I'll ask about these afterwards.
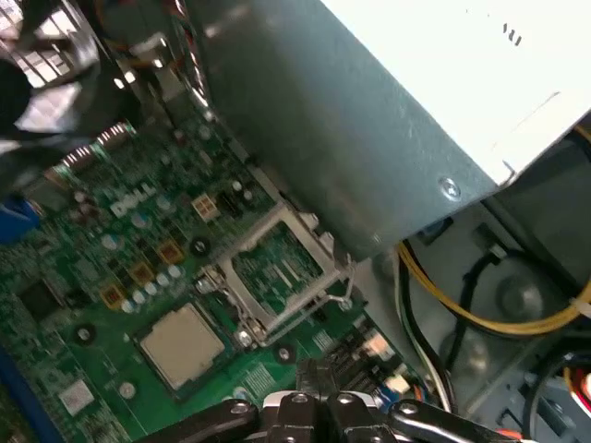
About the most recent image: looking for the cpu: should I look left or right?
Left

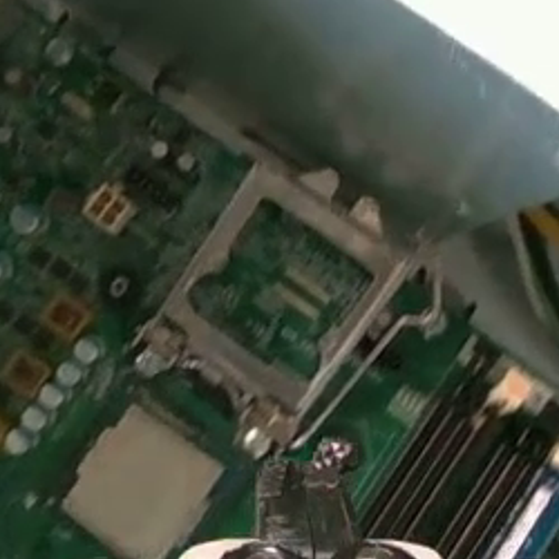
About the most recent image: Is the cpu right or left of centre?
Left

